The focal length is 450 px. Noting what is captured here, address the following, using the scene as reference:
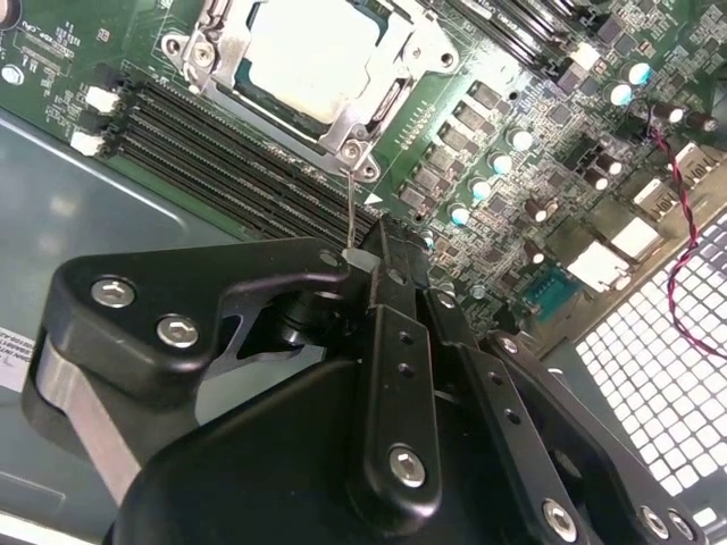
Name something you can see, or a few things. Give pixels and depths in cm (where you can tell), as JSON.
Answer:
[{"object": "cpu cover", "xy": [391, 98], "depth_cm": 18.2}, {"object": "thin wire locking lever", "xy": [350, 209]}]

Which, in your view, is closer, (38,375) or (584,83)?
(38,375)

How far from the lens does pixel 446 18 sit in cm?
17.2

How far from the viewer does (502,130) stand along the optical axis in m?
0.19

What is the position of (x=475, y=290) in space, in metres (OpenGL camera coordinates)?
(0.058, -0.010, -0.231)

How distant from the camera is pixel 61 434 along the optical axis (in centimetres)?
7.7

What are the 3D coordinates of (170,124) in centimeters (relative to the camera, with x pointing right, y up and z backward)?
(-8.1, 6.2, -19.0)

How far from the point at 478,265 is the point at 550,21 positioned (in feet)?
0.36

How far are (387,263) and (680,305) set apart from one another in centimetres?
12.2

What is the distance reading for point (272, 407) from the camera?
7.0cm

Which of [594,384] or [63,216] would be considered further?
[63,216]

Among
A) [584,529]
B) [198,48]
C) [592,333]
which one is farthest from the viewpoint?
[592,333]

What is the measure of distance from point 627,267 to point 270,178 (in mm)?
160

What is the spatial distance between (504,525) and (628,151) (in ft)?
0.61

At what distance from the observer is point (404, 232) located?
6.19 inches

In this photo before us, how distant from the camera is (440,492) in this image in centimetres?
6.2

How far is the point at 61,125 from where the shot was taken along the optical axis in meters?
0.19

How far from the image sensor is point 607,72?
0.18m
